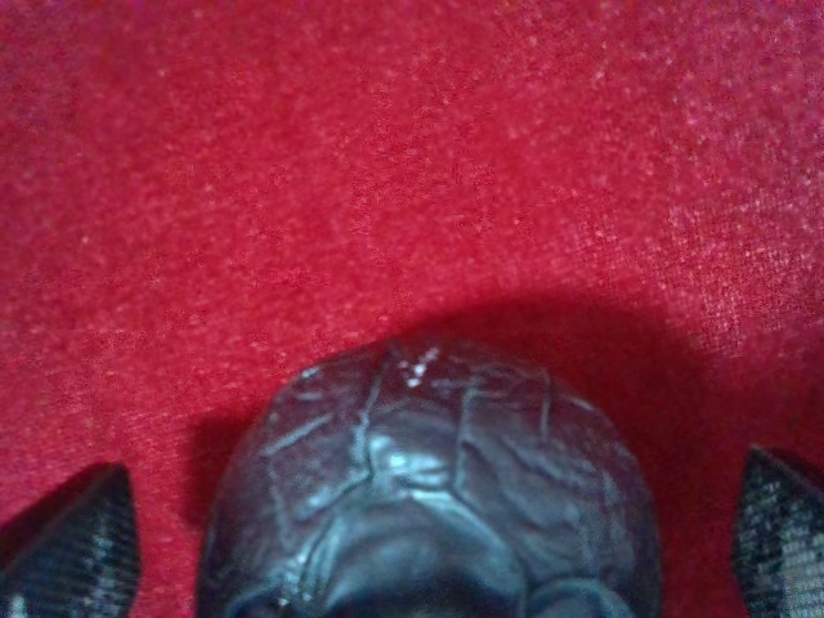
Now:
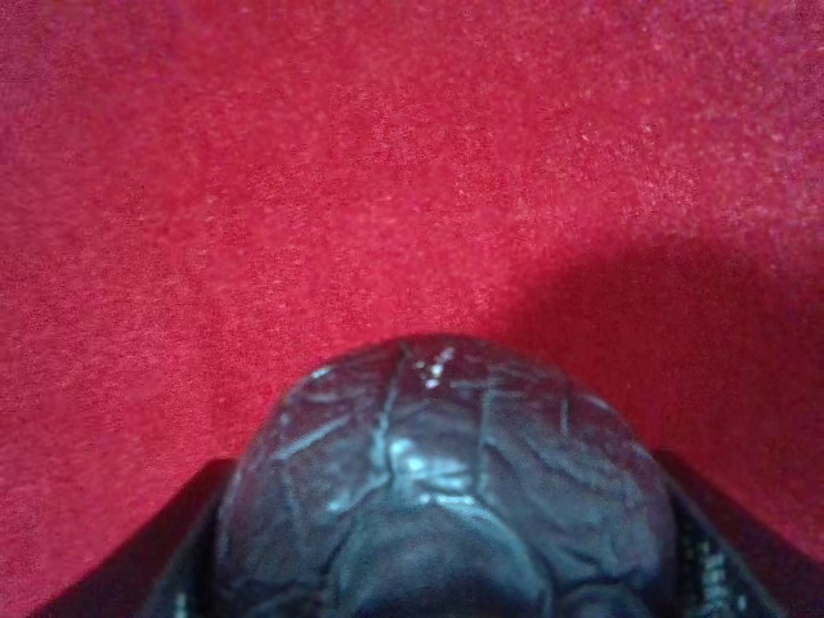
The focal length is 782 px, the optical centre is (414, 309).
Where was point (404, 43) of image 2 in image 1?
[368, 115]
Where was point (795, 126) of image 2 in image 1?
out of view
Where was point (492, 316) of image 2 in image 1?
hidden
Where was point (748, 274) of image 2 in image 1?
[805, 403]
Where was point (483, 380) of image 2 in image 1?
moved
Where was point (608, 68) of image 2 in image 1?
[628, 148]
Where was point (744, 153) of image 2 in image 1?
[802, 255]
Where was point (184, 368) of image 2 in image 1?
hidden
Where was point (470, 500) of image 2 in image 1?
moved
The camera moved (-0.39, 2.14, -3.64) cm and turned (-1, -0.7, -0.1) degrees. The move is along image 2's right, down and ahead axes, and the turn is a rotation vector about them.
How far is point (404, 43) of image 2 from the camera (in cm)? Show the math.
Same point in image 1: (368, 115)
Lens distortion: small
Without the rotation = (368, 115) rotated by (1, 0.7, 0.1) degrees = (378, 101)
Parallax in y = 101 - 43 = 58 px
Pixels from centre = 101 - 309 = -208 px
Depth = (focal length * move down - pixels from centre * move ahead) / parallax = (782 * 2.14 - (-208) * (-3.64)) / 58 = (1673.48 - 757.12) / 58 = 916.36 / 58 = 15.8 cm
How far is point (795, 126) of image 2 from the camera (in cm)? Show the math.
Same point in image 1: out of view, so can't triangulate
Depth by eye ≈ 16.3 cm
